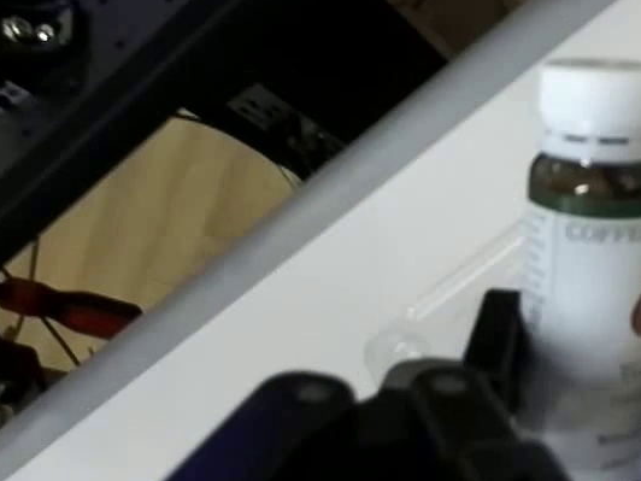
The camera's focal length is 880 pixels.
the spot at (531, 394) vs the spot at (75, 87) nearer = the spot at (531, 394)
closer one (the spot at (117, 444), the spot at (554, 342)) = the spot at (554, 342)
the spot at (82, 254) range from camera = 59.9 inches
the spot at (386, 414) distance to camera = 4.7 inches
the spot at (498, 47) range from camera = 13.0 inches
